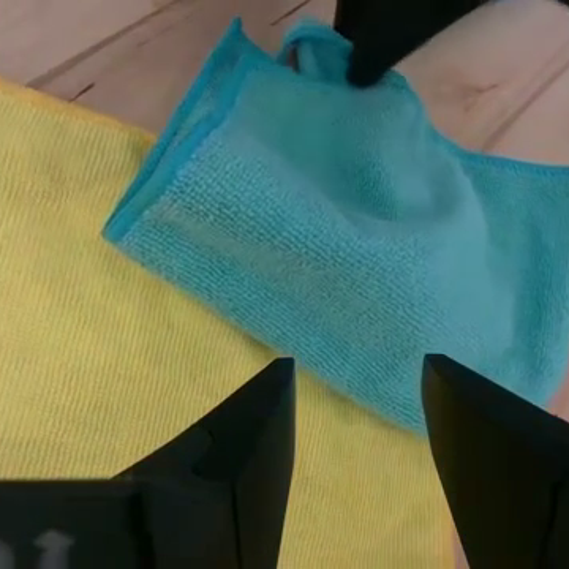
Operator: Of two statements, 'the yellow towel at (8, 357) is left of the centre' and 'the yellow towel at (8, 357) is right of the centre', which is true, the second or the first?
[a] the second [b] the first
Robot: b
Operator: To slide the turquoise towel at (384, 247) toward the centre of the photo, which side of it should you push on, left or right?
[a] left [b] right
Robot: b
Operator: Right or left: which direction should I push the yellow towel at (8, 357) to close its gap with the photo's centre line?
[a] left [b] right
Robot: b
